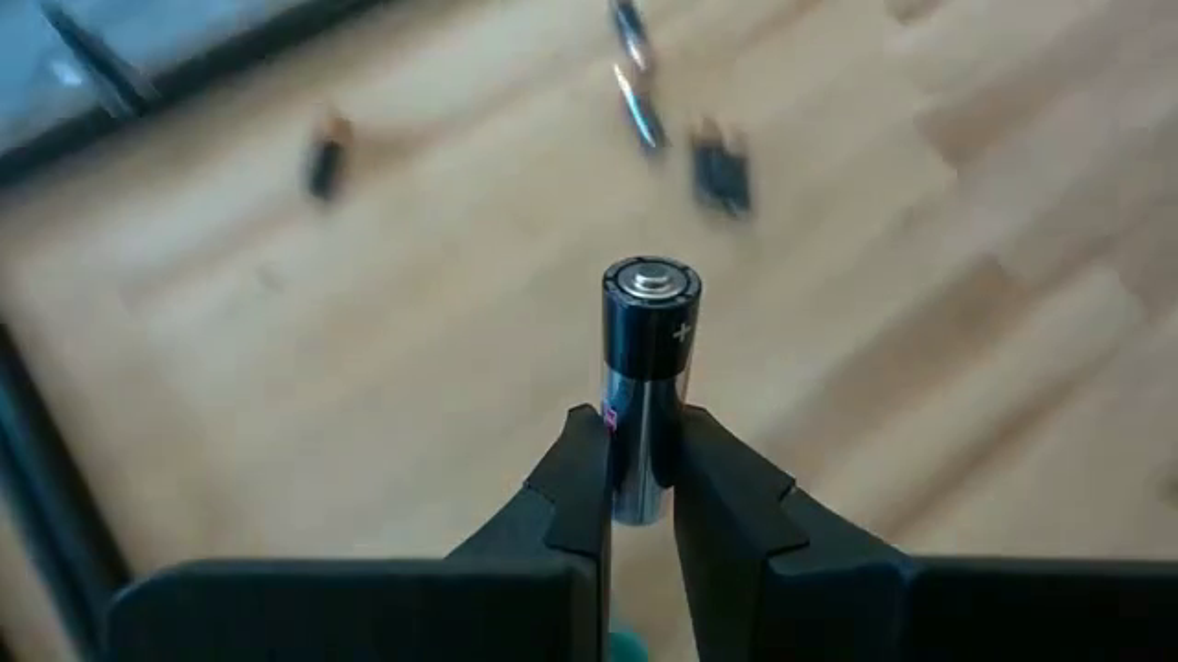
Q1. Report the depth value at the black-and-copper AA battery at pixel column 652, row 287. Answer in a sentence.
A1. The black-and-copper AA battery at pixel column 652, row 287 appears at a camera distance of 8.7 centimetres.

Q2. need width of the black-and-copper AA battery at pixel column 652, row 287
Answer in a sentence.
A2. Measured across, the black-and-copper AA battery at pixel column 652, row 287 comes to 1.3 centimetres.

